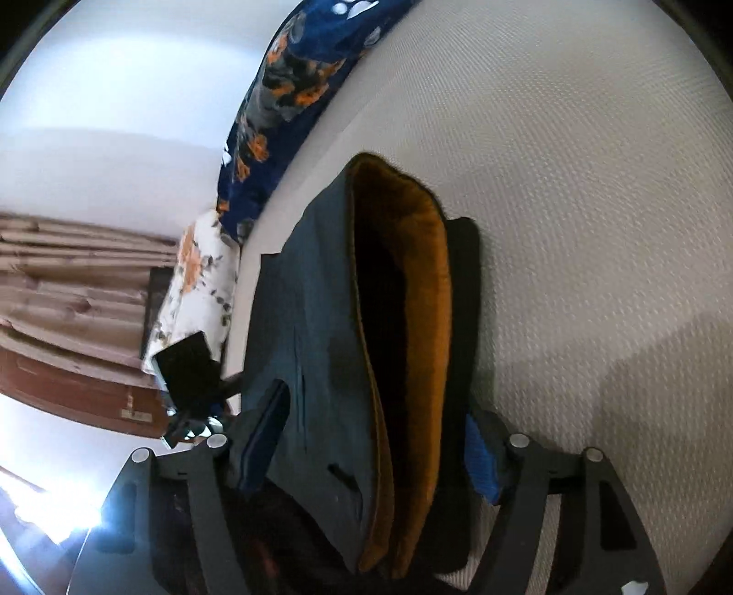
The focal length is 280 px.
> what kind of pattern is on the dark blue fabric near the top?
orange and grey floral print
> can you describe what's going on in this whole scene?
a dark gripper is positioned around a dark grey fabric item with an orange-brown lining, resting on a pale padded surface. behind it are floral fabrics in blue and white, along with beige curtains. a bright light shines in the lower left, and the view looks tilted.
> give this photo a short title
gripper over a folded cloth item
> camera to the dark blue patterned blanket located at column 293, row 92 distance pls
In this image, the depth of the dark blue patterned blanket located at column 293, row 92 is roughly 369mm.
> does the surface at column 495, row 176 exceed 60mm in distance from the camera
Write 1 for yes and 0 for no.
1
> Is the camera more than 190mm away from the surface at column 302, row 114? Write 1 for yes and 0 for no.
1
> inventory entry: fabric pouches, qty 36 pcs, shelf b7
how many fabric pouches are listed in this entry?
the entry lists 36 pcs of fabric pouches.
